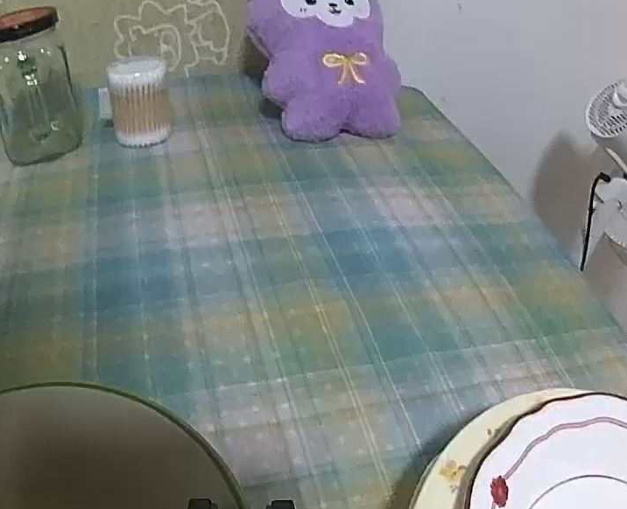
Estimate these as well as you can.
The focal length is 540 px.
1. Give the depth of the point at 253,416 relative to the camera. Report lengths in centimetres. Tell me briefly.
The point at 253,416 has a depth from the camera of 27.0 centimetres.
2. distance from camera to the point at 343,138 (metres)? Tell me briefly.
From where the picture was taken, the point at 343,138 is about 0.518 metres away.
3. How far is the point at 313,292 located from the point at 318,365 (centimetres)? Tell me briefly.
The distance from the point at 313,292 to the point at 318,365 is 6.0 centimetres.
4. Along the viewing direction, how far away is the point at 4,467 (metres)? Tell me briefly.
The camera sees the point at 4,467 at a depth of 0.129 metres.
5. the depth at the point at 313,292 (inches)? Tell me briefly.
The camera sees the point at 313,292 at a depth of 13.7 inches.
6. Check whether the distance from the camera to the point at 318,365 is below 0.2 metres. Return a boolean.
False
